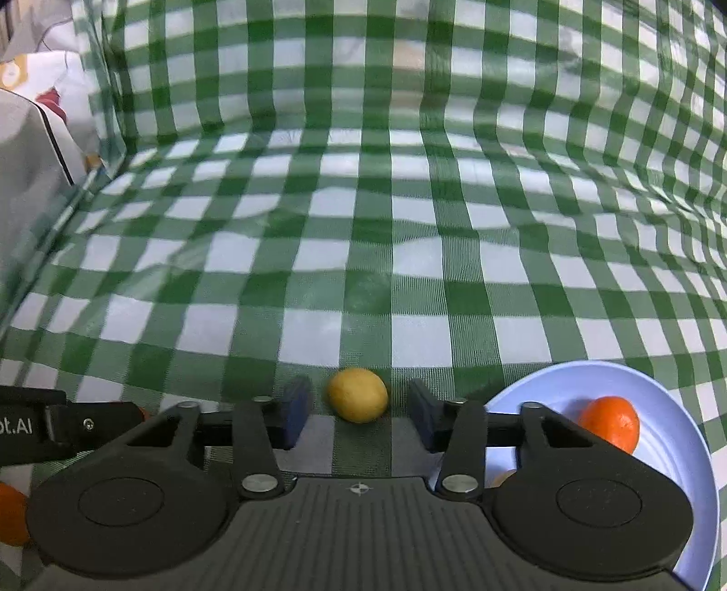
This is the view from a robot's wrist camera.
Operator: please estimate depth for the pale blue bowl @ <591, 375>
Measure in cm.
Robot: 14.6 centimetres or so.
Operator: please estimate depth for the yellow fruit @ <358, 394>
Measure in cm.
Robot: 15.2 centimetres or so.
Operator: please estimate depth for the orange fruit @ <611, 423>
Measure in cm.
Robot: 12.2 centimetres or so.
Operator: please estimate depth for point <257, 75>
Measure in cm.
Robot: 28.5 centimetres or so.
